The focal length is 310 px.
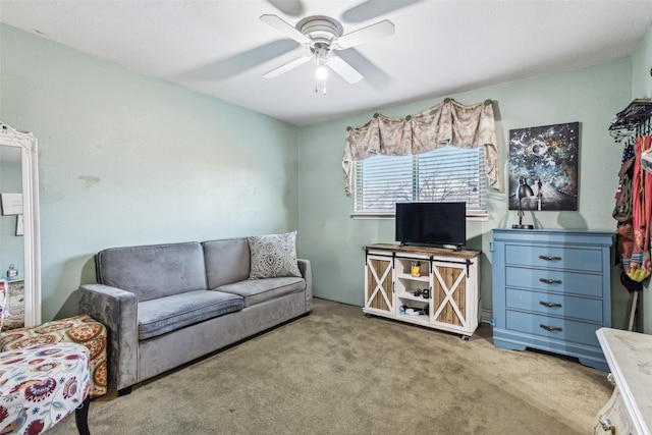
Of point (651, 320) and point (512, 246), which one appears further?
point (512, 246)

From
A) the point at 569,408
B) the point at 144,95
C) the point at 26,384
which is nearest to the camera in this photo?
the point at 26,384

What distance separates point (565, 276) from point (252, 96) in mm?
3414

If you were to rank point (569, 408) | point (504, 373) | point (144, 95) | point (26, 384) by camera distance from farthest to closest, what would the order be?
1. point (144, 95)
2. point (504, 373)
3. point (569, 408)
4. point (26, 384)

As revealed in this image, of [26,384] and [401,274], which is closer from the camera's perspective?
[26,384]

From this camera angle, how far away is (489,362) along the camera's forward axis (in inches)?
96.7

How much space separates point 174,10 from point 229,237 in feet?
7.62

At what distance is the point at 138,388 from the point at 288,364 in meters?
1.05

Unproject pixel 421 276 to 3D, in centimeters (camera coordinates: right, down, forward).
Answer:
(100, 62, 324)

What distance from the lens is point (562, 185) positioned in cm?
277

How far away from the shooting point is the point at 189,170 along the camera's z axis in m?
3.26

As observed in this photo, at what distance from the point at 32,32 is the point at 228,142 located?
1.78 meters

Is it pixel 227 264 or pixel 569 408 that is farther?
pixel 227 264

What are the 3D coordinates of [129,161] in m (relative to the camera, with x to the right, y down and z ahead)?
(-1.78, -0.51, 2.79)

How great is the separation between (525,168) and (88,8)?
3.64 m

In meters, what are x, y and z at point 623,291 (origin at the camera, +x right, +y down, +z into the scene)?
(2.44, 0.61, 2.52)

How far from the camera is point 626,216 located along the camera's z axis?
7.10 feet

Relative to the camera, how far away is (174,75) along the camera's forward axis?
291 cm

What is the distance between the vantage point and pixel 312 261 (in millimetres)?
4531

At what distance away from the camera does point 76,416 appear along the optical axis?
1580 mm

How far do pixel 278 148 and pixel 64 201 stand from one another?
8.19 feet

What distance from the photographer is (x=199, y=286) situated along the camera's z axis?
3035 mm

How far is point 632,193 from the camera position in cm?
211
